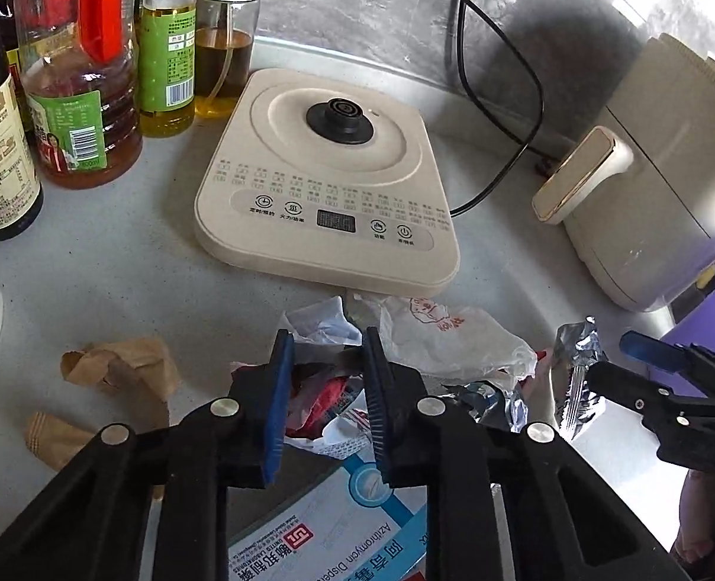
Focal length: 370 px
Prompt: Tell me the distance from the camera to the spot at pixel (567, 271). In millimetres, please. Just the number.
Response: 326

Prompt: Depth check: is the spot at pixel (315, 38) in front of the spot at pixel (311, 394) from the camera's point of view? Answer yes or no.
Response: no

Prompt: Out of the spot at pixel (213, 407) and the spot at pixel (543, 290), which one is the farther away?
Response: spot at pixel (543, 290)

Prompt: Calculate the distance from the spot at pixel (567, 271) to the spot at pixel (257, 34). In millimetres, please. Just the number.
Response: 387

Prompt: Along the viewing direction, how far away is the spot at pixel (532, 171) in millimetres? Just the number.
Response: 413

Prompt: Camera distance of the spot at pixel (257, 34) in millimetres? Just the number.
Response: 280

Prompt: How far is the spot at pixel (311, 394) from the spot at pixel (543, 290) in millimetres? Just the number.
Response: 253

